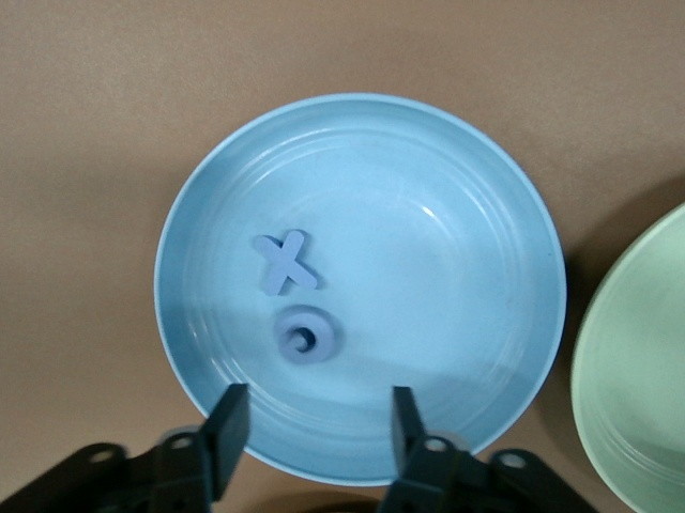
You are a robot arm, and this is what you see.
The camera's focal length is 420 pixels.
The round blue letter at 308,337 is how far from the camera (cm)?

22.3 centimetres.

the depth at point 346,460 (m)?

0.228 metres.

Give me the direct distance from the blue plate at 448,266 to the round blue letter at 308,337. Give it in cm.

8.3 centimetres.

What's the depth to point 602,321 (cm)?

20.6 centimetres.

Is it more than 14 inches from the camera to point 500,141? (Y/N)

N.

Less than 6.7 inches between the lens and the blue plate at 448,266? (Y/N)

N.

